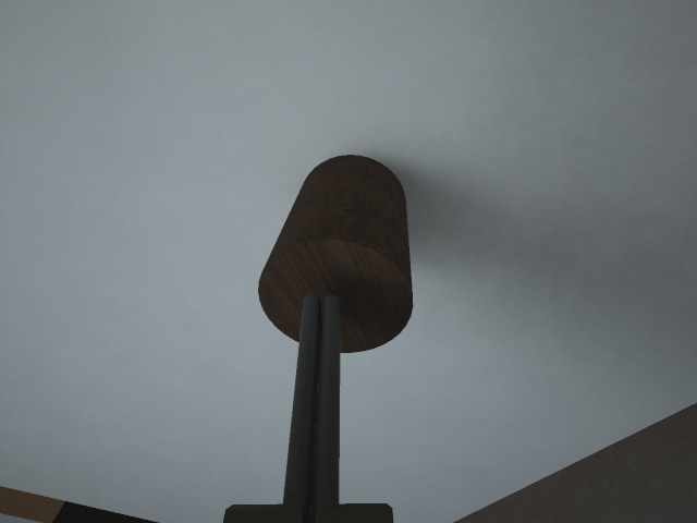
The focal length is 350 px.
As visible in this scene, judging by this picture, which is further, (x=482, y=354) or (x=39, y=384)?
(x=39, y=384)

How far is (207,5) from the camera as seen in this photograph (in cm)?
14.2

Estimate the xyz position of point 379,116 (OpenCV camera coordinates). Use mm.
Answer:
(14, -68, 162)

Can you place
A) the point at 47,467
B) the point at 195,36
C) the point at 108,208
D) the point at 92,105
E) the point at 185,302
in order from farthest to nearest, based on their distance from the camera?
the point at 47,467
the point at 185,302
the point at 108,208
the point at 92,105
the point at 195,36

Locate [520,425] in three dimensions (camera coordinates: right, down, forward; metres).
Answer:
(0.153, 0.146, 0.310)

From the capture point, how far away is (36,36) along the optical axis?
15.6 centimetres

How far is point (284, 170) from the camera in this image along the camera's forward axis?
0.18 meters

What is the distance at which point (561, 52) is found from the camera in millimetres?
140

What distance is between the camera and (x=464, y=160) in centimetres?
17.1

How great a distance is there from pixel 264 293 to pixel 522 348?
0.20 meters

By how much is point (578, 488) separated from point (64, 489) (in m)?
0.80

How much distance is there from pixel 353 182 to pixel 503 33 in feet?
0.27

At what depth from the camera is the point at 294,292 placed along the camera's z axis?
131 millimetres

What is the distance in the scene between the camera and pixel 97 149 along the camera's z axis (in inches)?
7.34

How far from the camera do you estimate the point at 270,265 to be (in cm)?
12.4

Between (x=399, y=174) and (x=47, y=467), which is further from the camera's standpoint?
(x=47, y=467)

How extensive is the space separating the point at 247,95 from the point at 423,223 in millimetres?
110
